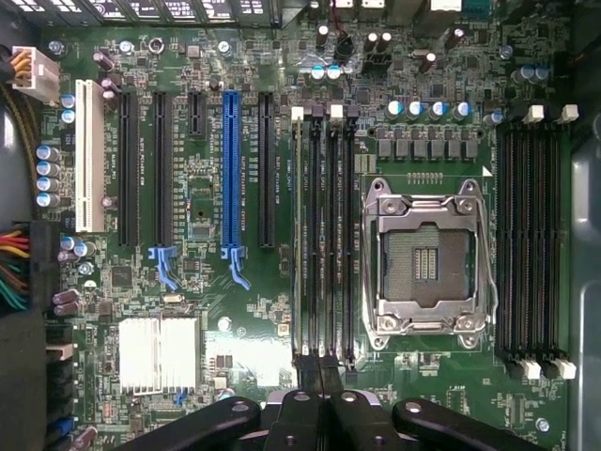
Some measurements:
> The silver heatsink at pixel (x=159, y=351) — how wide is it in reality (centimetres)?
4.4 centimetres
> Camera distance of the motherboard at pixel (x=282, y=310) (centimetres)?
22.4 centimetres
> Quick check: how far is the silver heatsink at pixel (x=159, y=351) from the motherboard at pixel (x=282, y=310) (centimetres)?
7.5 centimetres
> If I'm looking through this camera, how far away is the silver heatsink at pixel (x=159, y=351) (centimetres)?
21.4 centimetres
